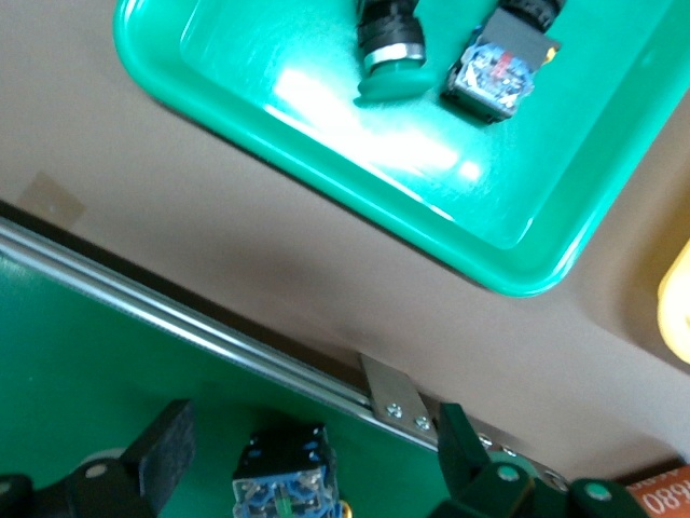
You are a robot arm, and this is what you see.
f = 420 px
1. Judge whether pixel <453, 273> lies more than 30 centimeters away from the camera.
no
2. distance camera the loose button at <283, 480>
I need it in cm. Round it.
approximately 15 centimeters
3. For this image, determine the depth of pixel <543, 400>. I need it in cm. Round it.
approximately 26 centimeters
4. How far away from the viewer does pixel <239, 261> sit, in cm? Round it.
approximately 23 centimeters
